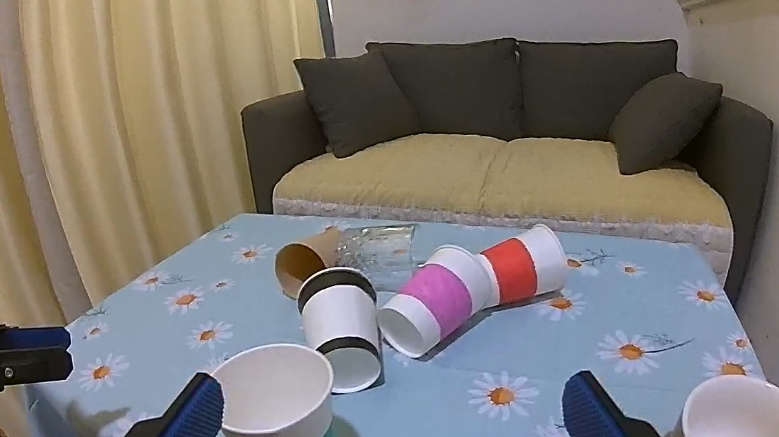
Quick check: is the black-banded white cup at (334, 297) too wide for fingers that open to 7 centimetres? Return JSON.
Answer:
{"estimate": false}
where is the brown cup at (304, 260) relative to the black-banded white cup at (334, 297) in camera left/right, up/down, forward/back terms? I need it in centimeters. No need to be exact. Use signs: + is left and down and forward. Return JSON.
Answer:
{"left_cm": 5, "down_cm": -3, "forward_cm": 14}
